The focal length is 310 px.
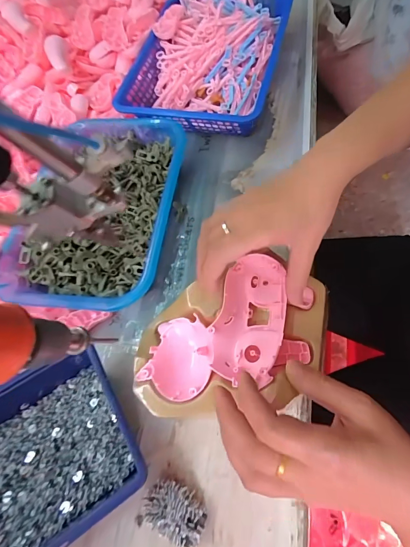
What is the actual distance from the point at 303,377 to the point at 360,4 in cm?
107.3

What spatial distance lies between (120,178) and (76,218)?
0.826 ft

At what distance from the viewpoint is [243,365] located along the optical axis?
312 millimetres

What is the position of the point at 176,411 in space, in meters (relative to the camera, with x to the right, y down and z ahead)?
(-0.020, 0.118, 0.301)

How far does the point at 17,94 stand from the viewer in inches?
18.99

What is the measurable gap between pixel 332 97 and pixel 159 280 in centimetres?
118.9

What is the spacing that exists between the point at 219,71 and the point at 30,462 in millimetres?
527

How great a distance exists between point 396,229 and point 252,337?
0.963 m

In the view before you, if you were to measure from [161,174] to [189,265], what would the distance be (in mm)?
132

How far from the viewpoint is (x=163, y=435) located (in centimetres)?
34.9

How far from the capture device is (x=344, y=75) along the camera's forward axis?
1.035 metres

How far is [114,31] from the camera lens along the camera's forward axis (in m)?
0.468

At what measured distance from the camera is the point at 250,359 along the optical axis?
31.1 cm

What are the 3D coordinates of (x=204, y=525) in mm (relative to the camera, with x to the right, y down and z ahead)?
(6, 217, 306)

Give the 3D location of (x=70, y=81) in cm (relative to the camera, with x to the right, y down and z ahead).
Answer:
(-19.8, -29.8, 49.7)

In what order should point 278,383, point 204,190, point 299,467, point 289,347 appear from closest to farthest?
point 299,467, point 278,383, point 289,347, point 204,190

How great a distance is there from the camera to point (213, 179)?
1.397 feet

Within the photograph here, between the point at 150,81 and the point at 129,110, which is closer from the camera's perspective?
the point at 129,110

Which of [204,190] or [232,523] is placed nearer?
[232,523]

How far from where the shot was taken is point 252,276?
1.076 ft

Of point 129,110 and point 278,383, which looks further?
point 129,110

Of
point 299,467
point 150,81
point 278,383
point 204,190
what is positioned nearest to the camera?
point 299,467

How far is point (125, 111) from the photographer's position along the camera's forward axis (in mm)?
432
